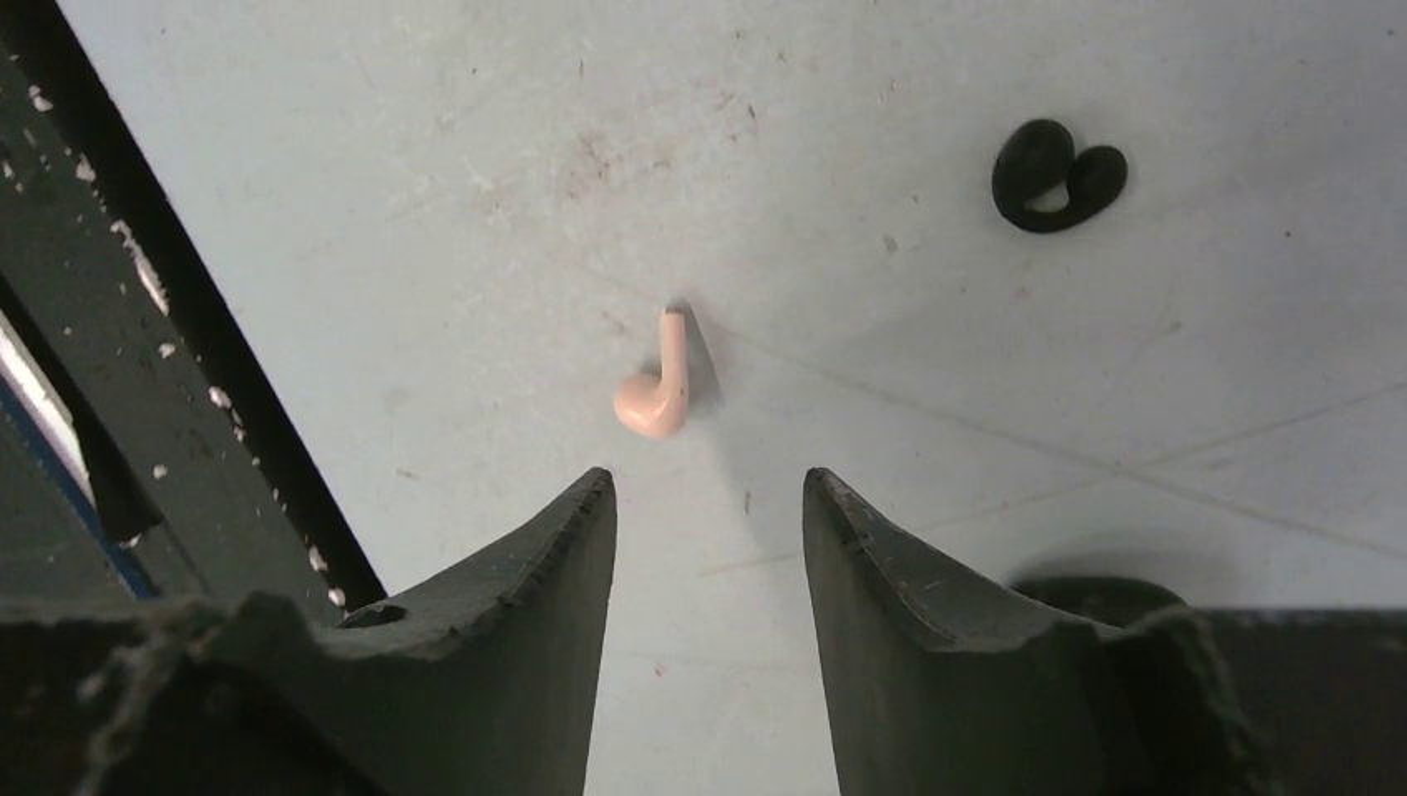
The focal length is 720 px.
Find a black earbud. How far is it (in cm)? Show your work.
Pixel: (1037, 165)
Edge pixels: (997, 157), (1106, 205)
Span in pixels = sqrt((1106 - 997)**2 + (205 - 157)**2) = 119 px
Actual span ~ 2.5 cm
Depth = focal length * actual span / span in pixels = 720 * 2.5 / 119 = 15.1 cm
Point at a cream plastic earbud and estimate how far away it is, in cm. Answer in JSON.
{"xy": [652, 398], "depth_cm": 18.3}
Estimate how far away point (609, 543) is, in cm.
14.1
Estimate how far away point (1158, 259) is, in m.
0.162
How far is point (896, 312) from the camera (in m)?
0.172
